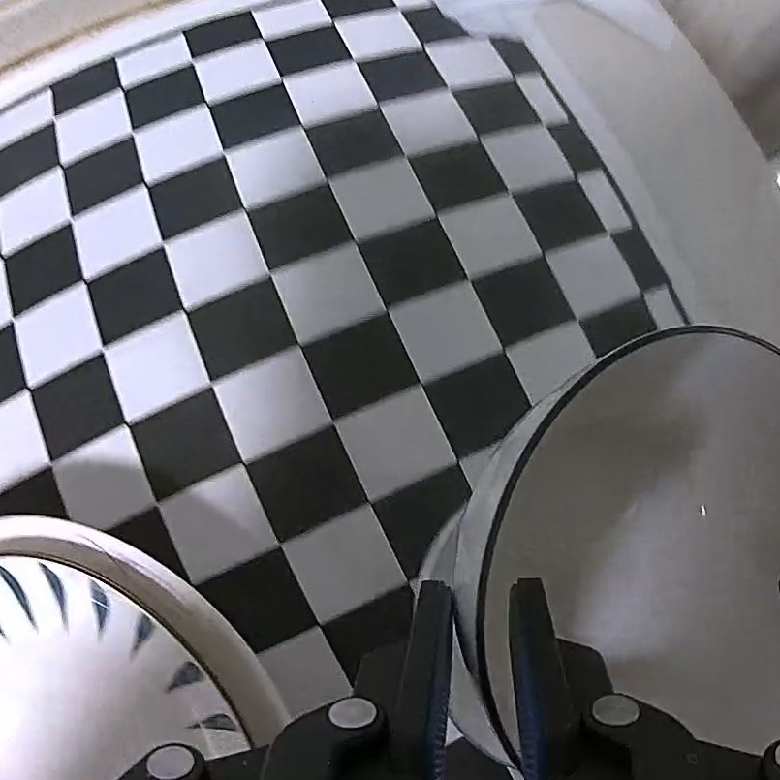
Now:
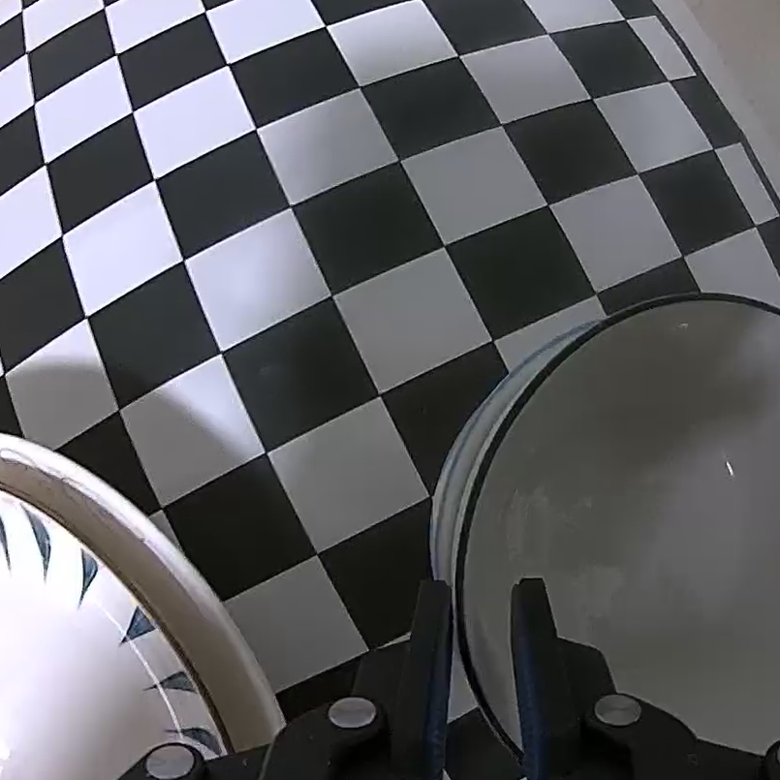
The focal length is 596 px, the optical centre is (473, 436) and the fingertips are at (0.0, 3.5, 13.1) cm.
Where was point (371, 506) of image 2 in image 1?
[362, 588]
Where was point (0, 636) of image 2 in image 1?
[51, 684]
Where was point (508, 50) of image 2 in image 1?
[477, 212]
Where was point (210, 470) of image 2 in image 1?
[234, 556]
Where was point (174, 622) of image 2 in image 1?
[221, 672]
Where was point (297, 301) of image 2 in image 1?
[302, 427]
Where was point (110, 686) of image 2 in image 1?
[149, 727]
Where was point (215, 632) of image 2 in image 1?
[254, 680]
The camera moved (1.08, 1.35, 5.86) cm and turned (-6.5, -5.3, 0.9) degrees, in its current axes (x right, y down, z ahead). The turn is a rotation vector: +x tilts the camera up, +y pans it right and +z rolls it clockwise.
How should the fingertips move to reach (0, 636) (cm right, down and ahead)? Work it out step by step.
In image 1: (51, 684)
Lens distortion: too large to triangulate
Estimated depth ≈ 16.6 cm
Right of the camera ≈ -18.2 cm
Down from the camera ≈ 7.7 cm
Offset = (right, down, depth) − fingertips = (-18.2, 7.7, 16.6) − (0.0, 3.5, 13.1) = (-18.2, 4.2, 3.5) cm
Between the fingers? no
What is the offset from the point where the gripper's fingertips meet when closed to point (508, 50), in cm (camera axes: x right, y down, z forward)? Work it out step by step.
In image 1: (477, 212)
Lens distortion: too large to triangulate
Estimated depth ≈ 20.2 cm
Right of the camera ≈ 1.4 cm
Down from the camera ≈ -15.4 cm
Offset = (right, down, depth) − fingertips = (1.4, -15.4, 20.2) − (0.0, 3.5, 13.1) = (1.4, -18.9, 7.1) cm
Between the fingers? no
